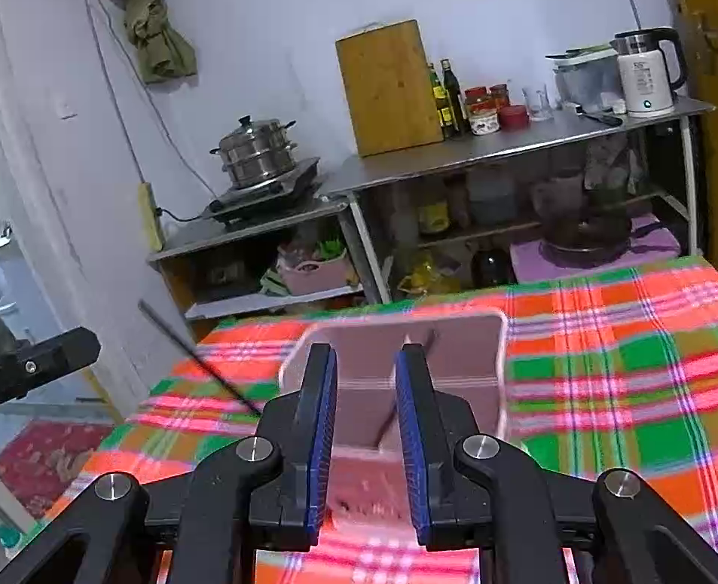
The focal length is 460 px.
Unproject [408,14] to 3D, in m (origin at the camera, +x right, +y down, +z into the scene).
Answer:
(0.175, -0.962, 1.406)

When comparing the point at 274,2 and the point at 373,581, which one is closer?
the point at 373,581

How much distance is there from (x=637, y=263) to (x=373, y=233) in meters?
0.810

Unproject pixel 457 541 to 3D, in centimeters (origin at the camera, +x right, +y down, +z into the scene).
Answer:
(1.7, 4.5, 7.3)

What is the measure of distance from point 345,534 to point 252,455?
0.299m

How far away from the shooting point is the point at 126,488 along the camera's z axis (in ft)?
0.222

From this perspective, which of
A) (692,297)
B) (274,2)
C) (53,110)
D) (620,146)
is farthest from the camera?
(274,2)

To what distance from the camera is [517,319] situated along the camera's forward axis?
520mm

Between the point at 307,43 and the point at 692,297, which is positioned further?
the point at 307,43

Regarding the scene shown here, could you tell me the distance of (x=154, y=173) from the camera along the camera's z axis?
154.3 centimetres

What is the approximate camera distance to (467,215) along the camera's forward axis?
5.194ft

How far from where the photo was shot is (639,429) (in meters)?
0.312

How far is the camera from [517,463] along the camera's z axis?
0.080 meters

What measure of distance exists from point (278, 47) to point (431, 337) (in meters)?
1.589

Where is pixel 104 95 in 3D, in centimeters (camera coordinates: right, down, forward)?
(-88.6, -65.5, 132.0)

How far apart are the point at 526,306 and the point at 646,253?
3.073 feet

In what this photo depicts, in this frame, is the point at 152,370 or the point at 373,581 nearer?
the point at 373,581

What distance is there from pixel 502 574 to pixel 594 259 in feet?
4.540

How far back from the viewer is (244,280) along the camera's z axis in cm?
159.6

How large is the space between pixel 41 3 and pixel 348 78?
114.4cm

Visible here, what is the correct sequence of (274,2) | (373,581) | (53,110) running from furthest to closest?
1. (274,2)
2. (53,110)
3. (373,581)

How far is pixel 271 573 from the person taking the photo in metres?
0.311

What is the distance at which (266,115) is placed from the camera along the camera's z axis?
168.8 cm
